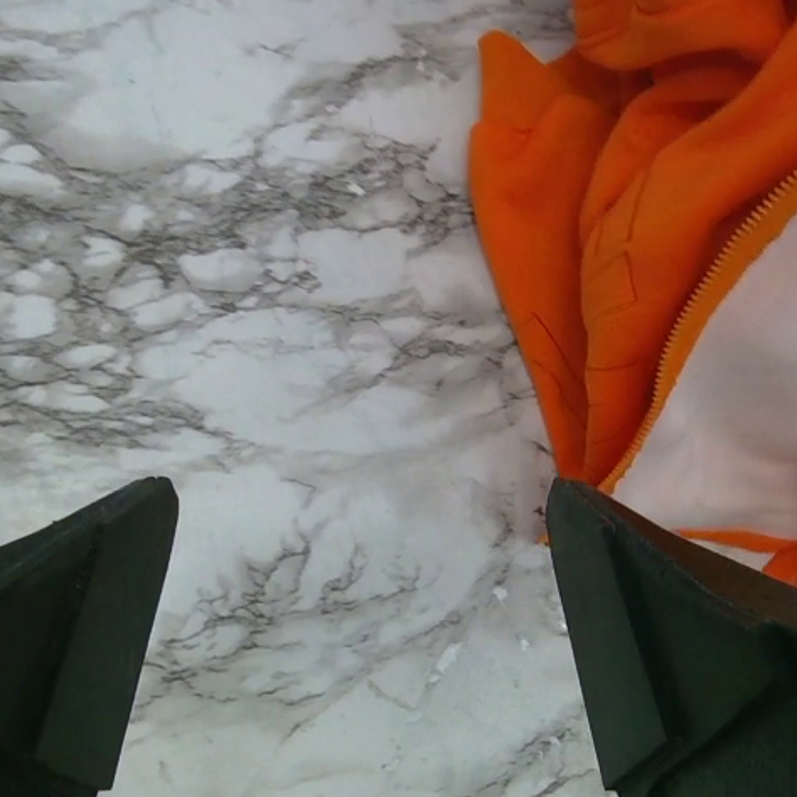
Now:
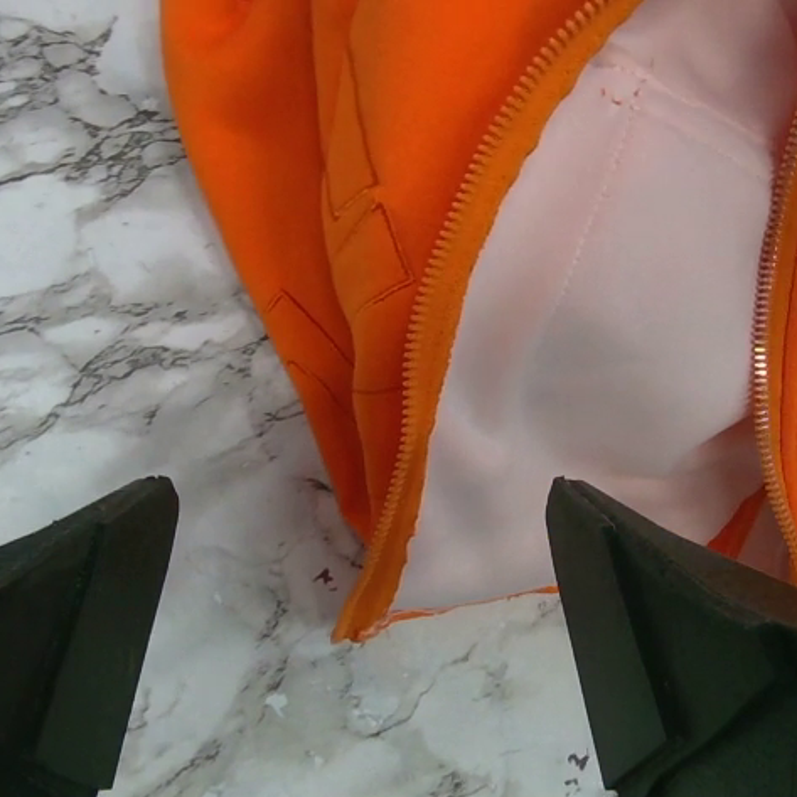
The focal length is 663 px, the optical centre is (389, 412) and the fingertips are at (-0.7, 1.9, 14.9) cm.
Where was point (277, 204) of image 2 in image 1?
[535, 256]
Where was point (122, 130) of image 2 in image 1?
[436, 205]
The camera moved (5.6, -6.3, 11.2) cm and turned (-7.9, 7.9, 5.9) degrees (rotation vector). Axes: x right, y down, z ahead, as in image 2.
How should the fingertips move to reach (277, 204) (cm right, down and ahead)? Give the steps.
Match in image 1: (535, 256)
Lens distortion: small
Corrected for the turn = (535, 256) rotated by (7.9, -7.9, -5.9) degrees = (424, 150)
Parallax in x = 424 - 277 = 147 px
Pixels from centre = 424 - 389 = 35 px
Depth = (focal length * move right - pixels from centre * move ahead) / parallax = (663 * 5.6 - 35 * 11.2) / 147 = (3712.8 - 392) / 147 = 3320.8 / 147 = 22.6 cm
Right of the camera = (x - centre x) * depth / focal length = (277 - 389) * 22.6 / 663 = -3.8 cm
Down from the camera = (y - centre y) * depth / focal length = (204 - 412) * 22.6 / 663 = -7.1 cm
Offset = (right, down, depth) - fingertips = (-3.8, -7.1, 22.6) - (-0.7, 1.9, 14.9) = (-3.1, -9.0, 7.7) cm
Would the fingertips close on that exact spot? no
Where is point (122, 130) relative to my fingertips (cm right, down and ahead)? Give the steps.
Match in image 1: (436, 205)
Lens distortion: small
Corrected for the turn = (436, 205) rotated by (7.9, -7.9, -5.9) degrees = (317, 100)
Parallax in x = 317 - 122 = 195 px
Pixels from centre = 317 - 389 = -72 px
Depth = (focal length * move right - pixels from centre * move ahead) / parallax = (663 * 5.6 - (-72) * 11.2) / 195 = (3712.8 - (-806.4)) / 195 = 4519.2 / 195 = 23.2 cm
Right of the camera ~ -9.5 cm
Down from the camera ~ -10.0 cm
Offset = (right, down, depth) - fingertips = (-9.5, -10.0, 23.2) - (-0.7, 1.9, 14.9) = (-8.8, -11.9, 8.3) cm
Would the fingertips close on that exact spot? no
